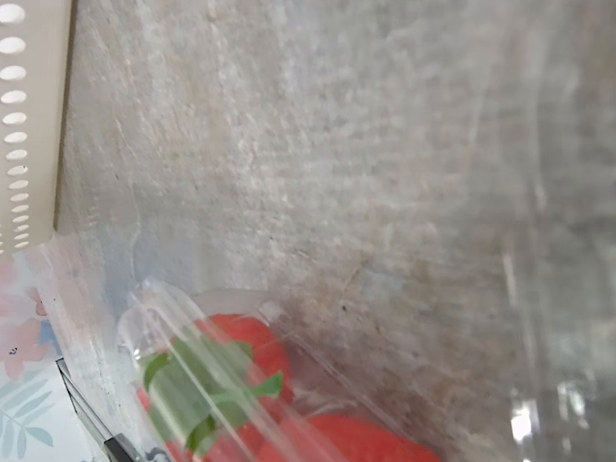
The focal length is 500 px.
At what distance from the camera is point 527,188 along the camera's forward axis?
0.237 ft

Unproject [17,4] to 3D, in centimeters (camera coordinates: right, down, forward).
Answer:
(-9.4, -6.7, 18.2)

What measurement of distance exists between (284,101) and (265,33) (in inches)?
0.52

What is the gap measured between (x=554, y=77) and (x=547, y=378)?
43 mm

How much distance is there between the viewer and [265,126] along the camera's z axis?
12.3cm

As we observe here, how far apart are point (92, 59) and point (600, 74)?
7.29 inches

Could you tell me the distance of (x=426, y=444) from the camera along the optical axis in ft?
0.342

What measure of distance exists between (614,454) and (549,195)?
39 millimetres

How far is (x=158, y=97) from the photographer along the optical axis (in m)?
0.165

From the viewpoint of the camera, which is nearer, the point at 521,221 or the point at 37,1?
the point at 521,221

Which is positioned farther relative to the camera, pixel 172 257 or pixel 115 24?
pixel 172 257

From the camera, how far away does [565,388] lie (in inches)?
2.92

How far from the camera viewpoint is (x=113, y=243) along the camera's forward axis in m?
0.256

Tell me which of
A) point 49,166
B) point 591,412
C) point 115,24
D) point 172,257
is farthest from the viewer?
point 49,166

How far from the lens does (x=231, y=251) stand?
0.155 metres

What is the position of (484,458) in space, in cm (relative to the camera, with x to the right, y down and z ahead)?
(3.5, 4.2, 9.2)

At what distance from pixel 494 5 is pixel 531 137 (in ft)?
0.056

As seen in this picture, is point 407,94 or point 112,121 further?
point 112,121

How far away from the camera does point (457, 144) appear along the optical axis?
8.1 cm

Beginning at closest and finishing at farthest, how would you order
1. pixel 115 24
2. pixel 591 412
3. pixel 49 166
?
1. pixel 591 412
2. pixel 115 24
3. pixel 49 166

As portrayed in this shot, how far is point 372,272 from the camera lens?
0.105m

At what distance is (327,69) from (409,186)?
0.090 ft

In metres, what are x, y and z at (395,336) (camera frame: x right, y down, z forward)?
(0.019, 0.021, 0.104)
